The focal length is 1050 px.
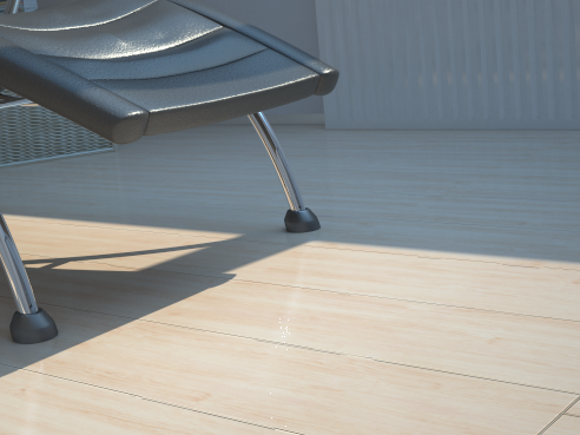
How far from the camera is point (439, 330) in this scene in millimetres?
1547

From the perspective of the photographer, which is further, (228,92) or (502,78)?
(502,78)

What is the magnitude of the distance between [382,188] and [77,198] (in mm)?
845

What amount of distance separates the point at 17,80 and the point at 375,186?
1.22 metres

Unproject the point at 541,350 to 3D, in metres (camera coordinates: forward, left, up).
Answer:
(1.44, -0.33, -0.18)

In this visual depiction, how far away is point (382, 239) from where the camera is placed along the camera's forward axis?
6.91 ft

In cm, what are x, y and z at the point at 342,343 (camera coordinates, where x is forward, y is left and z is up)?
(152, -7, -18)

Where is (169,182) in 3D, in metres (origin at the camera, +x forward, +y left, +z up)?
(2.98, 0.35, 0.10)

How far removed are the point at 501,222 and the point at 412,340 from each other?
2.36 ft

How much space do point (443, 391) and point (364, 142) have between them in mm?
2127

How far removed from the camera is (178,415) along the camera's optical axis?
4.27 feet

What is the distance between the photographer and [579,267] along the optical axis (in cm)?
181

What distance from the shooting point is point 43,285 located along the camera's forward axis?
77.4 inches

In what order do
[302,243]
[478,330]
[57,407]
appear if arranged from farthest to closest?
[302,243]
[478,330]
[57,407]

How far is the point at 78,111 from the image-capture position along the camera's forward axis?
5.19ft

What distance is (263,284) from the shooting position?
1.85 metres

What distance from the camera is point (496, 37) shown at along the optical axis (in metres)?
3.33

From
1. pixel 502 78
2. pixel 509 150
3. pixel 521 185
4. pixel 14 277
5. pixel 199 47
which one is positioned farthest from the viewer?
pixel 502 78

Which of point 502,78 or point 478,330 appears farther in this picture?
point 502,78

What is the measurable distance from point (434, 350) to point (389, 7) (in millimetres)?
2228

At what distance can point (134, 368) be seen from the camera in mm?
1481

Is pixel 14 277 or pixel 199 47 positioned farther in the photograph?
pixel 199 47

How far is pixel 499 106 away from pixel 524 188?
94 centimetres
